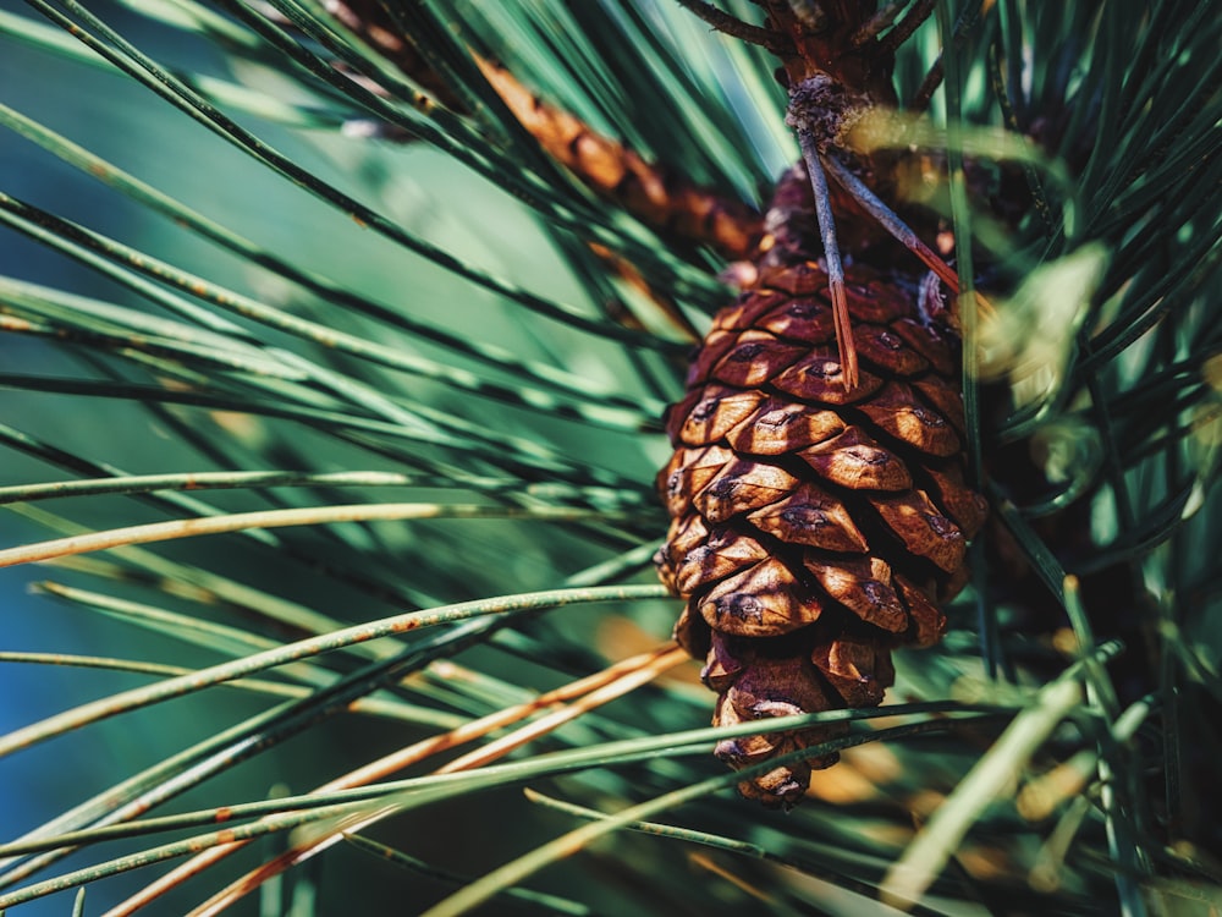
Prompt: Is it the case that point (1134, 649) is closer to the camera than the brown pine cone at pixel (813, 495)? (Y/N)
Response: N

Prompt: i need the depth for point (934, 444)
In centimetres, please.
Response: about 17.2 cm

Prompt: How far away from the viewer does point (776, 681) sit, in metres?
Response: about 0.168 m

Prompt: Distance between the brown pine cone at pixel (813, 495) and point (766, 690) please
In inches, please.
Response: about 0.9 in

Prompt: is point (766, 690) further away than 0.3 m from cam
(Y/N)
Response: N

